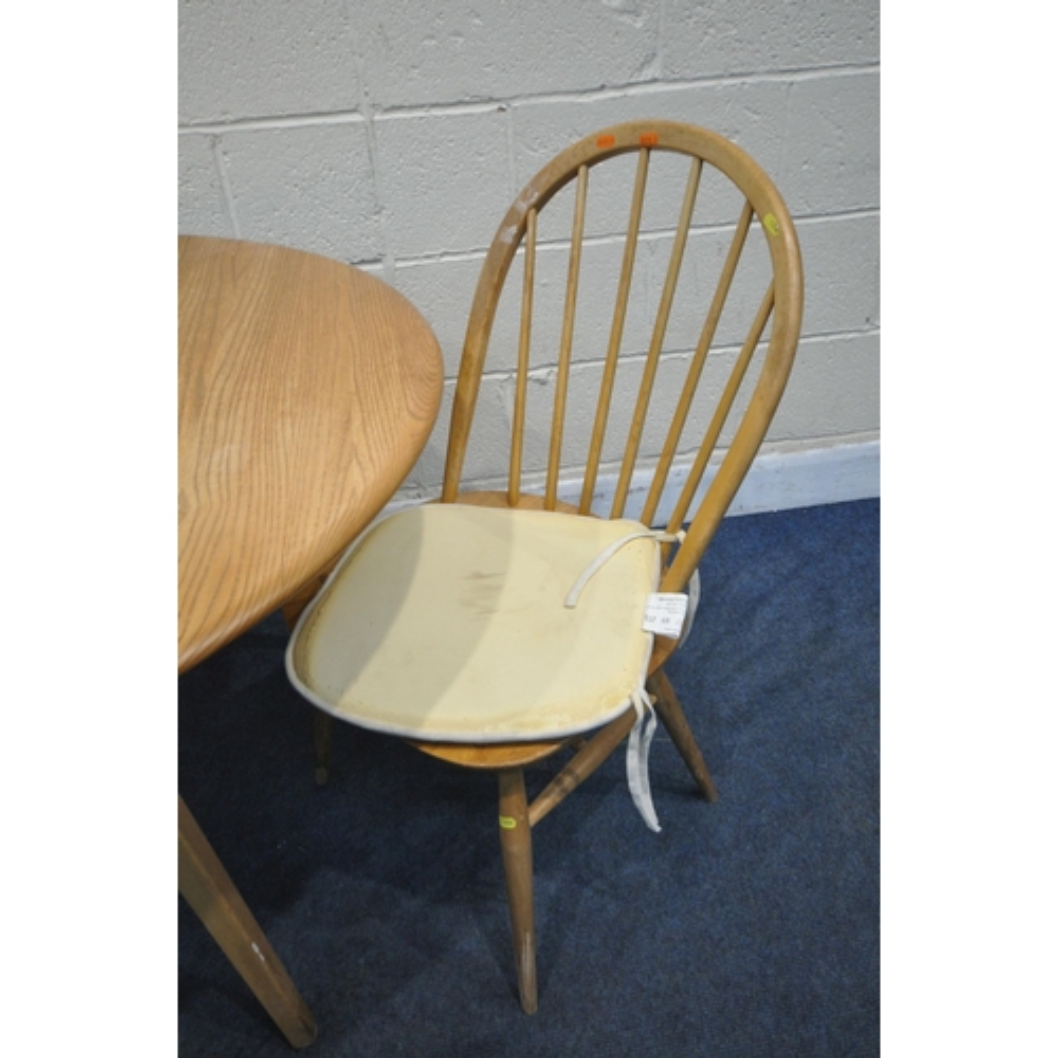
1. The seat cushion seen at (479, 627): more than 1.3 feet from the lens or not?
Yes.
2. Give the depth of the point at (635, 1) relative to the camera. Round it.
4 feet.
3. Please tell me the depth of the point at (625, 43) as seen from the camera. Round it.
4 feet.
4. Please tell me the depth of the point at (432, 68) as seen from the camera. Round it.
4 feet.
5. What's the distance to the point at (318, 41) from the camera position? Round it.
4 feet.
